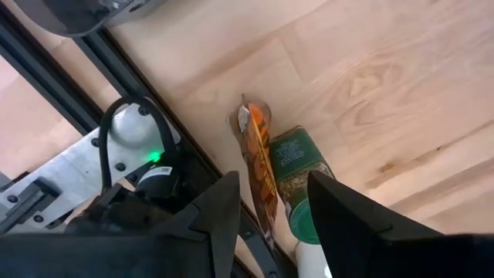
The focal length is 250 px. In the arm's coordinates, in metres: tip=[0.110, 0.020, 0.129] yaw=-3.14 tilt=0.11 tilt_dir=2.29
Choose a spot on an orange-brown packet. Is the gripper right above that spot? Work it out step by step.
Orange-brown packet: pixel (258, 167)
Spot straight below the gripper: (259, 138)
Error right in the image ≈ -0.001 m
Error up in the image ≈ -0.016 m
Image right, in the arm's axes = (cos(yaw), sin(yaw)) = (cos(-3.14), sin(-3.14)) = (-1.000, -0.002)
Image up, in the arm's axes = (-sin(yaw), cos(yaw)) = (0.002, -1.000)
Move = error right × image right + error up × image up = -0.001 × (-1.000, -0.002) + (-0.016) × (0.002, -1.000) = (0.001, 0.016) m
Goal = tip + move = (0.110, 0.020) + (0.001, 0.016) = (0.111, 0.036) m
Distance to move = √(0.001² + 0.016²) = 0.016 m
Lined up (within 0.02 m)? 0.016 < 0.02, so yes
